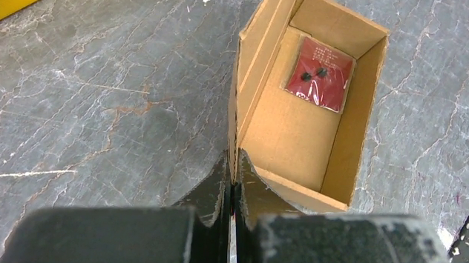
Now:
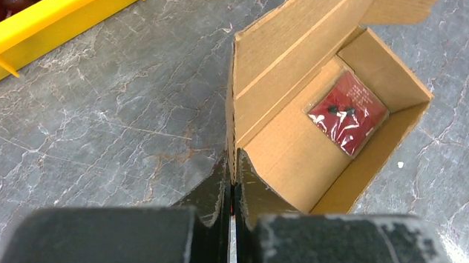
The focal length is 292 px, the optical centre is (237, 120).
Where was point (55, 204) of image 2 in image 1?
[11, 157]
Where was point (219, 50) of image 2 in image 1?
[175, 13]
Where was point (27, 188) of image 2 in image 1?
out of view
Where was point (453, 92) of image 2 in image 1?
[408, 47]
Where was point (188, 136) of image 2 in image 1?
[146, 90]
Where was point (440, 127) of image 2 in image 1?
[398, 78]
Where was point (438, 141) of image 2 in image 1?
[396, 91]
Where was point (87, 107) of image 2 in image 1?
[44, 66]
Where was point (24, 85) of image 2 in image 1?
out of view
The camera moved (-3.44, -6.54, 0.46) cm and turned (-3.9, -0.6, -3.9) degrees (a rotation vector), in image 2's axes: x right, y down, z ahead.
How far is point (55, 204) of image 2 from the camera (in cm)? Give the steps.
Match in image 1: (11, 157)
Lens distortion: small
Corrected for the turn = (11, 157) rotated by (3.9, 0.6, 3.9) degrees = (16, 122)
Parallax in y = 122 - 204 = -82 px
Pixels from centre = 122 - 120 = 2 px
Depth = (focal length * move down - pixels from centre * move ahead) / parallax = (292 * (-6.54) - 2 * 0.46) / (-82) = (-1909.68 - 0.92) / (-82) = -1910.6 / (-82) = 23.3 cm
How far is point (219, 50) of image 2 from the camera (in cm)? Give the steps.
Match in image 1: (175, 13)
Lens distortion: small
Corrected for the turn = (175, 13) rotated by (3.9, 0.6, 3.9) degrees = (185, -14)
Parallax in y = -14 - 50 = -64 px
Pixels from centre = -14 - 120 = -134 px
Depth = (focal length * move down - pixels from centre * move ahead) / parallax = (292 * (-6.54) - (-134) * 0.46) / (-64) = (-1909.68 - (-61.64)) / (-64) = -1848.04 / (-64) = 28.9 cm
